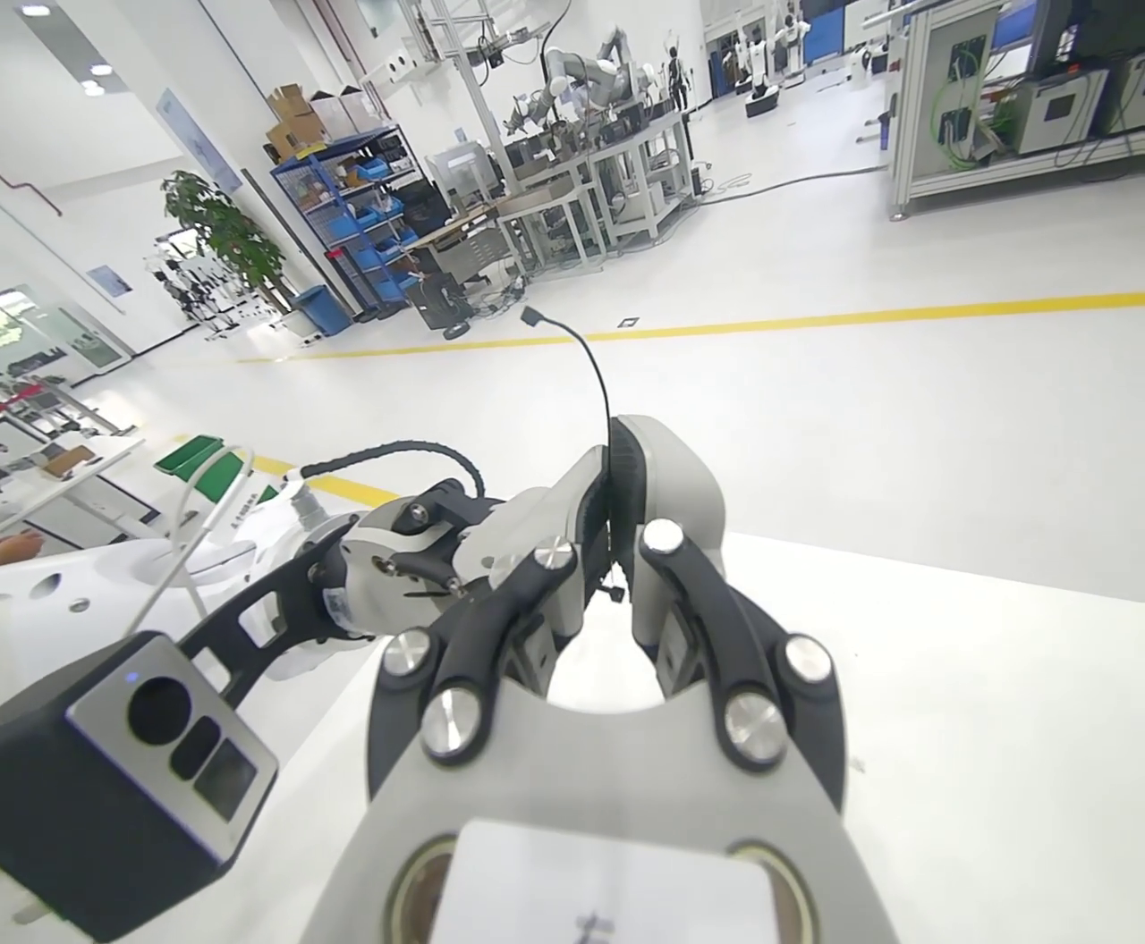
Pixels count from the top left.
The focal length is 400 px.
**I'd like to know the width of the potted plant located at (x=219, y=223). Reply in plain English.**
The breadth of the potted plant located at (x=219, y=223) is about 63 cm.

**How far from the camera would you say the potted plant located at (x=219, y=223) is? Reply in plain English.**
Relative to the camera, the potted plant located at (x=219, y=223) sits at a depth of 465 cm.

